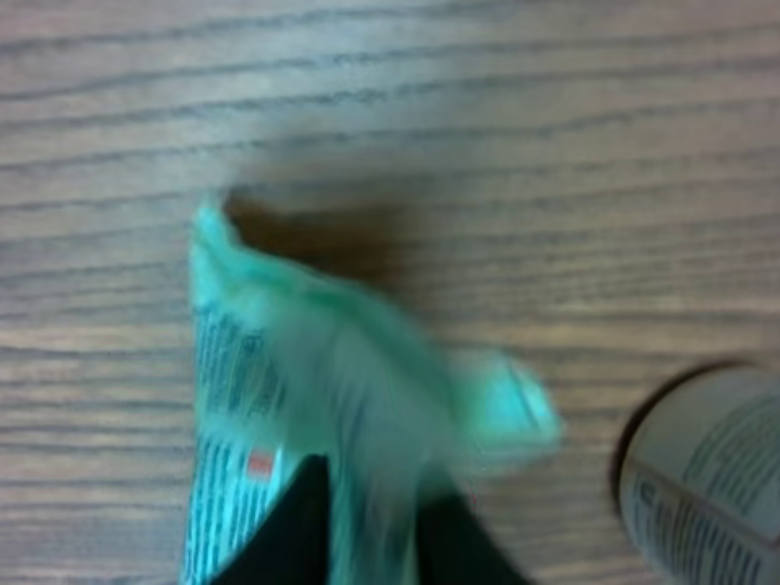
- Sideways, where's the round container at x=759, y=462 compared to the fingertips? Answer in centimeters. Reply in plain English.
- 8.4 centimeters to the right to line up with the round container.
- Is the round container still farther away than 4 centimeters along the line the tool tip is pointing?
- No.
